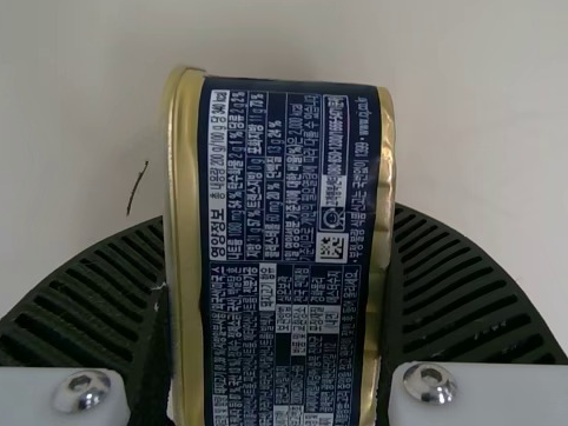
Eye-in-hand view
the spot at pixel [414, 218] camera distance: 12.0 cm.
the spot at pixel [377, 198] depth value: 9.7 cm.
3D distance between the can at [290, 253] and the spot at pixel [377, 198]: 2.2 cm.
